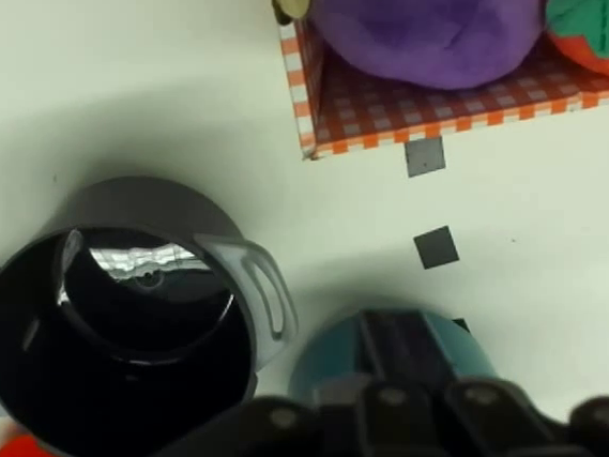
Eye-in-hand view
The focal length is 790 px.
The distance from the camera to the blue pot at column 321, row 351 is 39.2 centimetres.
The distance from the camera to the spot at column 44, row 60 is 34.9 centimetres.
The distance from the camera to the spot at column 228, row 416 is 12.0 centimetres.
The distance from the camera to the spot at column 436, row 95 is 28.5 centimetres.
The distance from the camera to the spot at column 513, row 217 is 39.6 centimetres.
